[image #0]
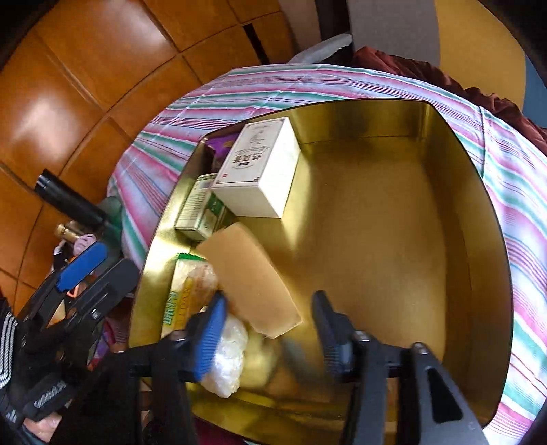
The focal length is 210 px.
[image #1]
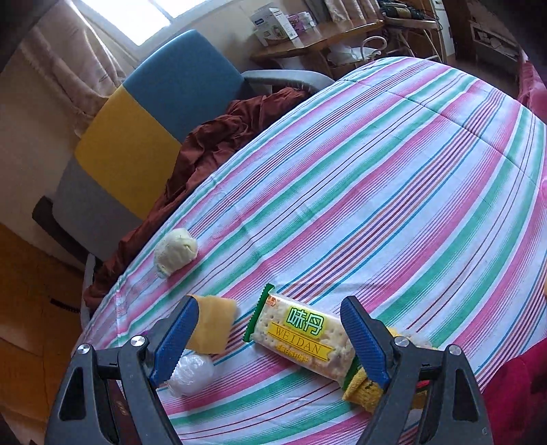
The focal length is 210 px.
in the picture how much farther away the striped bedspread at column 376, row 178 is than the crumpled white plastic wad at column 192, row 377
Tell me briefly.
I'd say 3.2 centimetres.
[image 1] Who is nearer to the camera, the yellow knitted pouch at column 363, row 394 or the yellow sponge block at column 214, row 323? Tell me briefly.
That would be the yellow knitted pouch.
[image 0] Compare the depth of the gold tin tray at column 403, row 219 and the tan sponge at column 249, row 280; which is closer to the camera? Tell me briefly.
The closer one is the tan sponge.
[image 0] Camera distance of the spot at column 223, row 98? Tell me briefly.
Its depth is about 42.1 centimetres.
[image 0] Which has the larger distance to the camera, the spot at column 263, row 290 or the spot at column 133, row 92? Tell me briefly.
The spot at column 133, row 92 lies farther out.
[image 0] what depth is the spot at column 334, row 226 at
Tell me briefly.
I'd say 17.5 centimetres.
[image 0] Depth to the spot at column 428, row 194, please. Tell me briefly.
Estimated at 15.1 centimetres.
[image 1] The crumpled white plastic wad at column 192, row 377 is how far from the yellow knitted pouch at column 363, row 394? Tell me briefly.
I'd say 16.3 centimetres.
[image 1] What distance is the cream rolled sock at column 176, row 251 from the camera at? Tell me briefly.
Approximately 26.7 centimetres.
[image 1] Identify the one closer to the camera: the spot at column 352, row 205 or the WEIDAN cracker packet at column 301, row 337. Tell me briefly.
Closer: the WEIDAN cracker packet at column 301, row 337
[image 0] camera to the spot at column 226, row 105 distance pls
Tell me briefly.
Somewhere near 38.8 centimetres.
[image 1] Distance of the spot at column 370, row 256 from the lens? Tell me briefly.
Its depth is about 17.5 centimetres.
